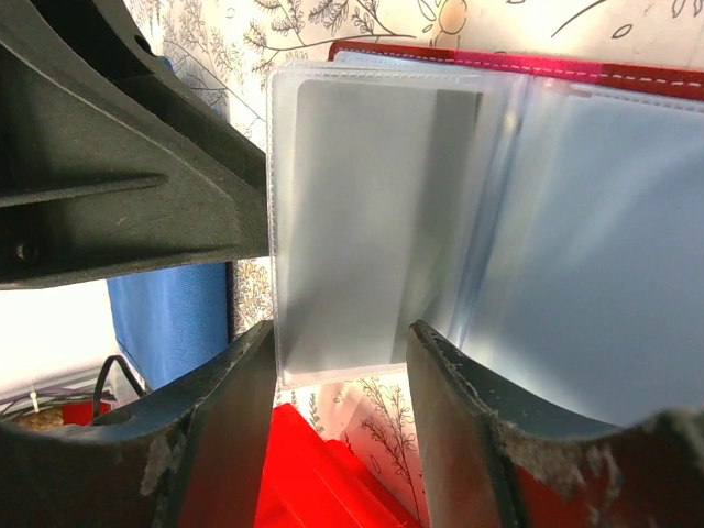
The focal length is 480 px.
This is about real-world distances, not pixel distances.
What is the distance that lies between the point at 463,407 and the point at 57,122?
0.120 m

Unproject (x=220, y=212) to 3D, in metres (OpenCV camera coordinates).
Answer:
(-0.035, -0.014, 0.126)

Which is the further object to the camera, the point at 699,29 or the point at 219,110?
the point at 219,110

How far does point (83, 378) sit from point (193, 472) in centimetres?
82.4

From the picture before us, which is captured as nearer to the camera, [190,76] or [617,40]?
[617,40]

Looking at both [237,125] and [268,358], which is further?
[237,125]

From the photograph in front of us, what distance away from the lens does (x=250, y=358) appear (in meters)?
0.106

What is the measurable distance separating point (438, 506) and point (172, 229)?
0.095 metres

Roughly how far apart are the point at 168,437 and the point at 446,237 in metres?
0.104

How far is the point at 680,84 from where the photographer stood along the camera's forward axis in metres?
0.099

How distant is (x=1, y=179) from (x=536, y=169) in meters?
0.143

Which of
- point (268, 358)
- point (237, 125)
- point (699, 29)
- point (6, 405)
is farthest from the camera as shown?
point (6, 405)

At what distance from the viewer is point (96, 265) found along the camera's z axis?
12.9 cm

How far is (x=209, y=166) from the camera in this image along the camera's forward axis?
121 mm

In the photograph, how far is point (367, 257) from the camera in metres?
0.138

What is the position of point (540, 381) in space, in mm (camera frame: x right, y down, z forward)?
(54, 34, 137)

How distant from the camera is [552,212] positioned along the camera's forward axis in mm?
126

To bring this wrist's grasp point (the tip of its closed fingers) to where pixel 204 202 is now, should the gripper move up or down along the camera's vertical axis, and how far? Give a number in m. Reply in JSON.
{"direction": "up", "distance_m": 0.036}

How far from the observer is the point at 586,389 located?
0.416ft

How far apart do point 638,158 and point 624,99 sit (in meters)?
0.014

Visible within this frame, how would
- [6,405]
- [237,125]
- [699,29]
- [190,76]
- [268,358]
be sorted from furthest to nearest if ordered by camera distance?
[6,405] > [190,76] > [237,125] > [268,358] > [699,29]

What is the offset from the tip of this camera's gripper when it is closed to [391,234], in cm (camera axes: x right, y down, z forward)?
(1.4, -2.8, -1.2)

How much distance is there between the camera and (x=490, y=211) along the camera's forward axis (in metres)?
0.142

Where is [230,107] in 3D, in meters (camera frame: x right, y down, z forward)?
(-0.068, -0.087, 0.263)

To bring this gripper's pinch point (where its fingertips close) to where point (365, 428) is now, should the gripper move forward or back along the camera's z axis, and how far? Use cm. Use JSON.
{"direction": "forward", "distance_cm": 6.4}

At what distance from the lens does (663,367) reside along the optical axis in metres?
0.111

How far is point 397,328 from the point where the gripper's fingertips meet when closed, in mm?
18
